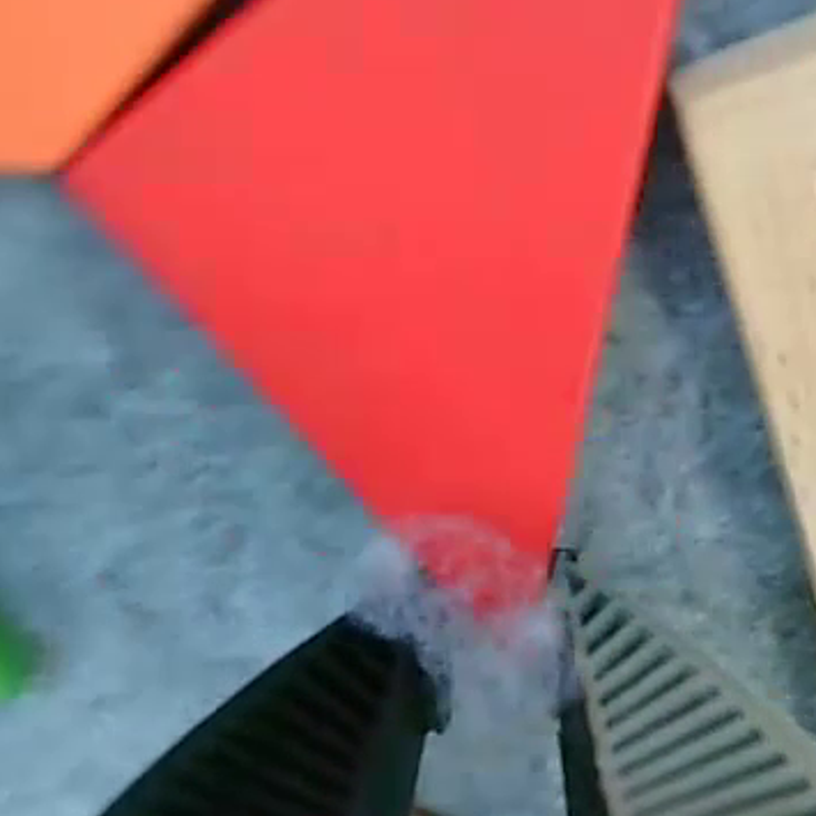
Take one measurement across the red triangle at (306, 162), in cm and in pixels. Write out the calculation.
True size: about 4.4 cm
Opposite edges: (114, 118), (627, 238)
Apparent size = sqrt((627 - 114)^2 + (238 - 118)^2) = 527 px
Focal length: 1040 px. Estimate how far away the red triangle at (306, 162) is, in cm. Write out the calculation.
Depth = focal length * true size / apparent size = 1040 * 4.4 / 527 = 8.7 cm
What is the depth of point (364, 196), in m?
0.089
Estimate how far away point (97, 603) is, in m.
0.127
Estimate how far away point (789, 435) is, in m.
0.107
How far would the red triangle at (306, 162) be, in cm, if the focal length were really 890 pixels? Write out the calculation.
Depth = focal length * true size / apparent size = 890 * 4.4 / 527 = 7.4 cm
